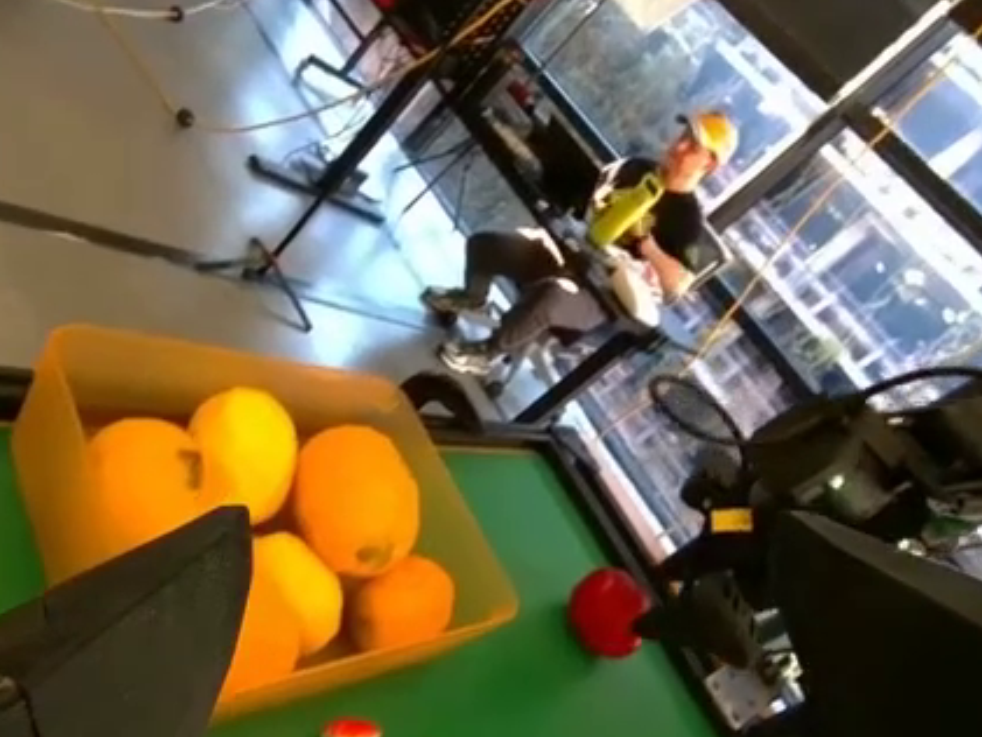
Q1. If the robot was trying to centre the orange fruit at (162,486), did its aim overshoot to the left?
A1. No

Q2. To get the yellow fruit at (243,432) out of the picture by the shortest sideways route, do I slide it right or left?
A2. Left

